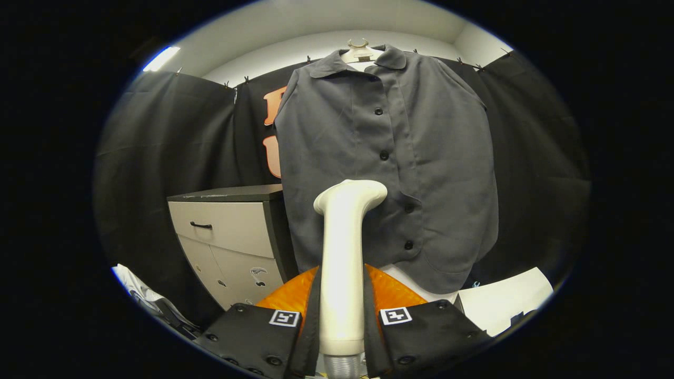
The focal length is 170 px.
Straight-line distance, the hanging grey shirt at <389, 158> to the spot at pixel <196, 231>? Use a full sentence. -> Measured in 3D, the distance from the hanging grey shirt at <389, 158> to the spot at pixel <196, 231> is 59.2 centimetres.
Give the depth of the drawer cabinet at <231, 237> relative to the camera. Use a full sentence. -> The range from the camera to the drawer cabinet at <231, 237> is 35.5 centimetres.
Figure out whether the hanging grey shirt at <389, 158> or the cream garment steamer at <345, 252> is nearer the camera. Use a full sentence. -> Between the cream garment steamer at <345, 252> and the hanging grey shirt at <389, 158>, the one closer to the camera is the cream garment steamer.
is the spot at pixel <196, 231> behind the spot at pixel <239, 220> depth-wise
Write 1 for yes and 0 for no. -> 1
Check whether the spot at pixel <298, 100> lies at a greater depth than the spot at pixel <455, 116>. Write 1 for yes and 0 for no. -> 1
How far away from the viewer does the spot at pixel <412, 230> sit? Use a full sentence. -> Seen from the camera, the spot at pixel <412, 230> lies at a depth of 26.4 centimetres.
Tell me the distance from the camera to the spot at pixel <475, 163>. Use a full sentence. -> The z-distance from the camera to the spot at pixel <475, 163> is 21.8 centimetres.
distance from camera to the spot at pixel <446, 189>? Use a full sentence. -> The spot at pixel <446, 189> is at a depth of 24.8 centimetres.
